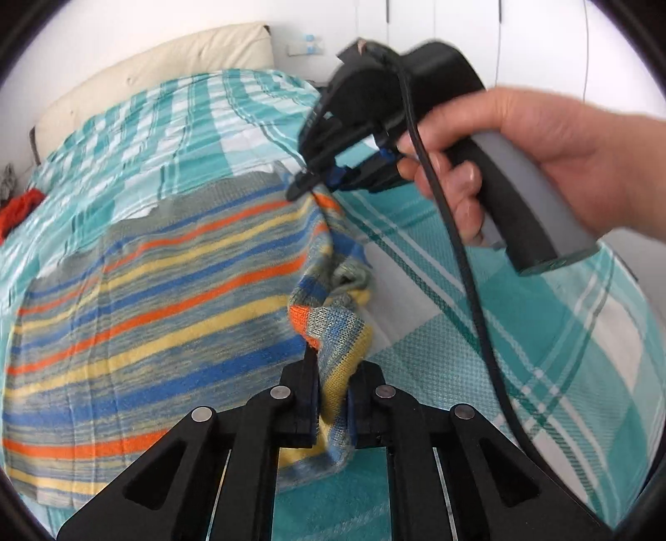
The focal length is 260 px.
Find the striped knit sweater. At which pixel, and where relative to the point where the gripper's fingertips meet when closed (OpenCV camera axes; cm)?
[158, 300], offset (-12.3, -1.7, 2.6)

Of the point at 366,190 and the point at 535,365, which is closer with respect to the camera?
the point at 535,365

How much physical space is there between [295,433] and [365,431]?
0.020 meters

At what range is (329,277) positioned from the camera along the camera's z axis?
6.07 inches

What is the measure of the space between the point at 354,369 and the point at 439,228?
0.157 meters

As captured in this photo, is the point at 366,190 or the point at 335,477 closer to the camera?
the point at 335,477

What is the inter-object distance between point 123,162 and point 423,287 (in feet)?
2.684

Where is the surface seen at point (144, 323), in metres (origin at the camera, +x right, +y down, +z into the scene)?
(-0.130, 0.034, 0.144)

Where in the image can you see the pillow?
(167,63)

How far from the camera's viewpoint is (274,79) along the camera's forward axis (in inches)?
40.29

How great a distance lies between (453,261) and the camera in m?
0.177

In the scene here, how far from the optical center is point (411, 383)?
12.2 cm

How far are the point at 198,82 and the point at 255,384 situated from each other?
1412 millimetres

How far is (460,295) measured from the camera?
0.517 feet

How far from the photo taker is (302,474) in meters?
0.089

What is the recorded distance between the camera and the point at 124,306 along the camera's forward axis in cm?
15.3

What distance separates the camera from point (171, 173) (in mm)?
294

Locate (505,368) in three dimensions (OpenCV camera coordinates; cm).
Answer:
(10.5, 5.6, 12.0)

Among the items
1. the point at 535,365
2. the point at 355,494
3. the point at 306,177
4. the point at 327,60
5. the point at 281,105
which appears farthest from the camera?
the point at 327,60

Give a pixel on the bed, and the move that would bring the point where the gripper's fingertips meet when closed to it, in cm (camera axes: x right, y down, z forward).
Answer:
(437, 325), offset (6.7, -0.4, 1.5)
